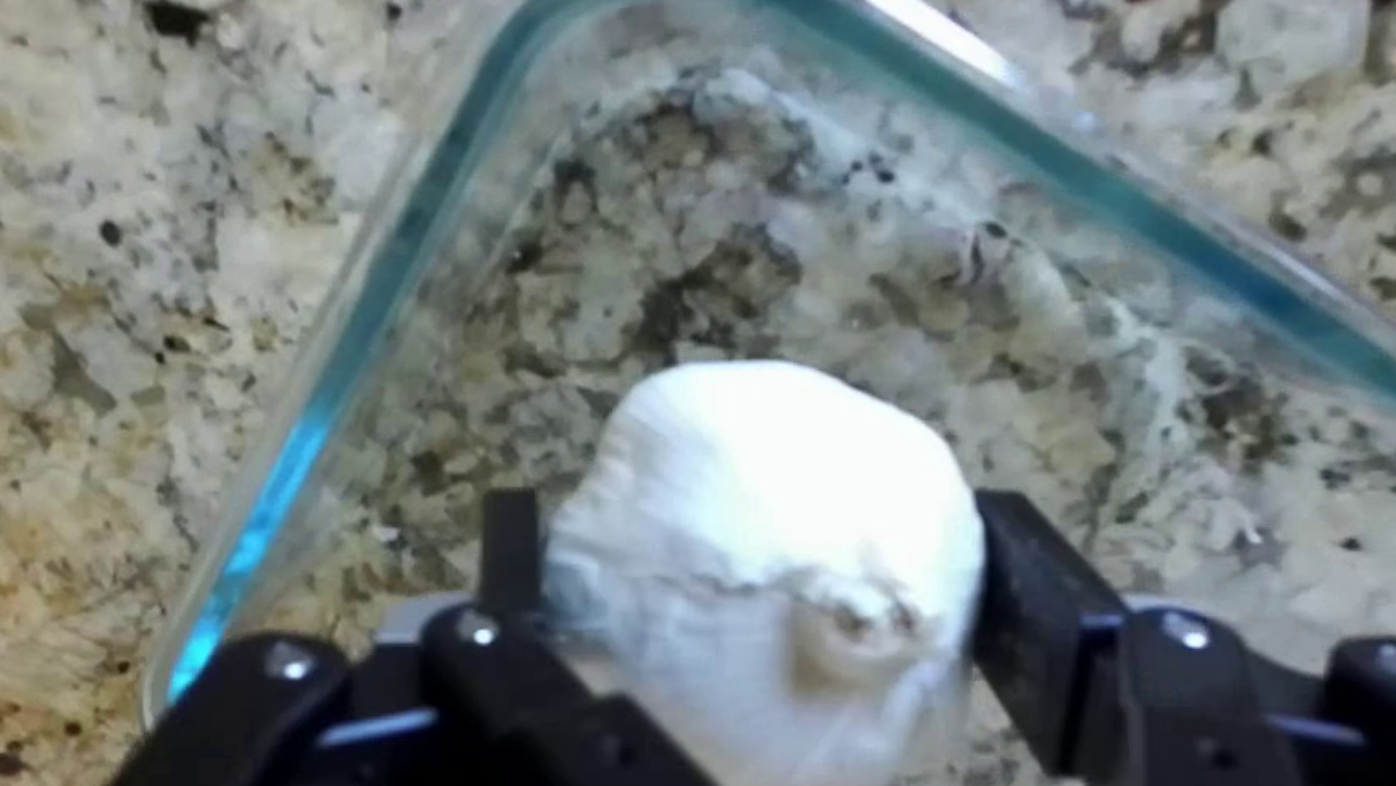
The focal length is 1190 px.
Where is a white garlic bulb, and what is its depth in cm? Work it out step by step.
Position in the image: (777, 526)
Opposite edges: (590, 468), (964, 693)
Size in the image = sqrt((964 - 590)^2 + (693 - 468)^2) = 436 px
Actual size: about 5.3 cm
Distance from the camera = focal length * actual size / size in the image = 1190 * 5.3 / 436 = 14.5 cm
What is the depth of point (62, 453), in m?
0.242
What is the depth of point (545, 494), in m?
0.236
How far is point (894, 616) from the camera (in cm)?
13.1
